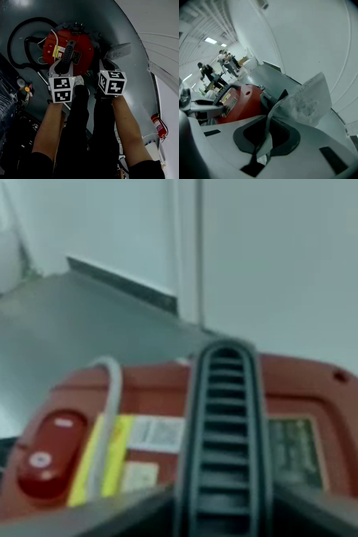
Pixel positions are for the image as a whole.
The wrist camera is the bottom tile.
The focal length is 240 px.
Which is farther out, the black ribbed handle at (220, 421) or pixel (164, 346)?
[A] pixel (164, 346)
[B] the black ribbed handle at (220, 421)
[A]
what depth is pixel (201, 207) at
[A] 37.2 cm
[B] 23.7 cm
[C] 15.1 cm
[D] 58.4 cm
[D]
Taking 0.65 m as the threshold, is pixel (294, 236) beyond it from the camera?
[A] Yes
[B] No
[B]
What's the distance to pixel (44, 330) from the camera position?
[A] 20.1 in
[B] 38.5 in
[B]
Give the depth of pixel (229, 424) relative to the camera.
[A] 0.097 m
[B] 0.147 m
[A]
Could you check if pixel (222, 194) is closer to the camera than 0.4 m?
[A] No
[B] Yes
[A]
